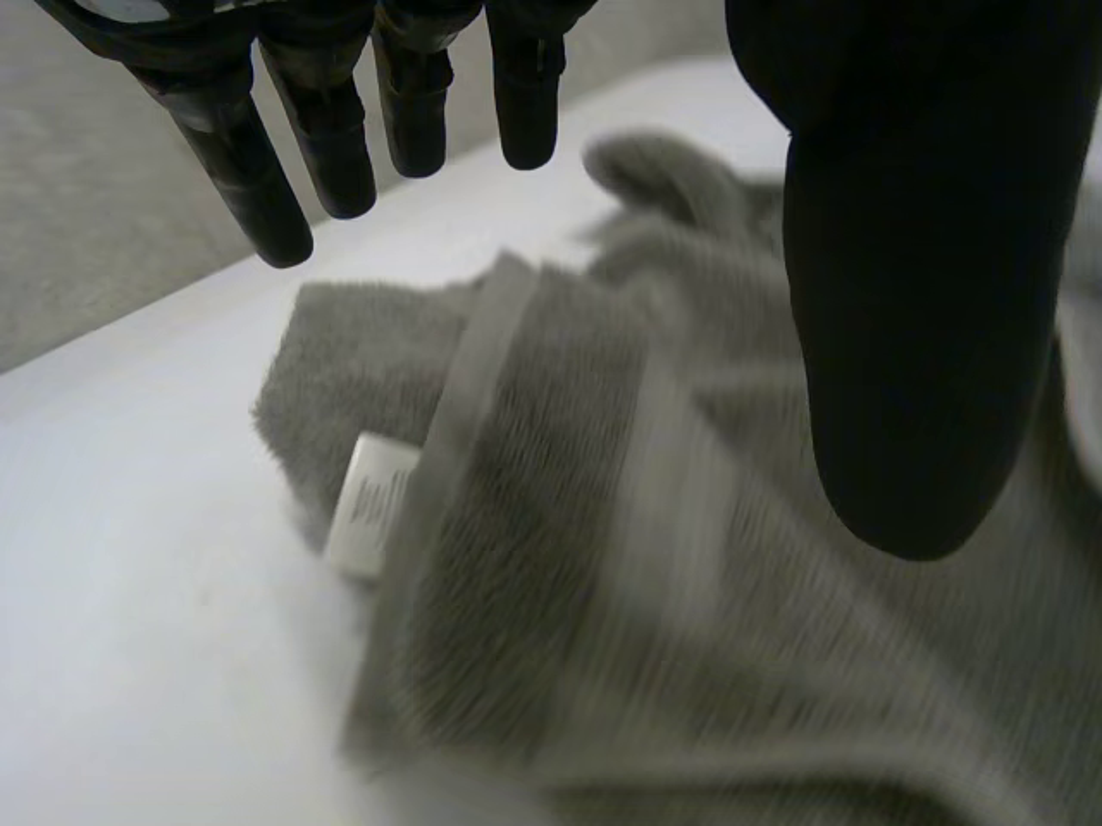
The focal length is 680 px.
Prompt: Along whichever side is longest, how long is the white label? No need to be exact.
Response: 2 inches

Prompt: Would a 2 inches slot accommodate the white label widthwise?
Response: Yes

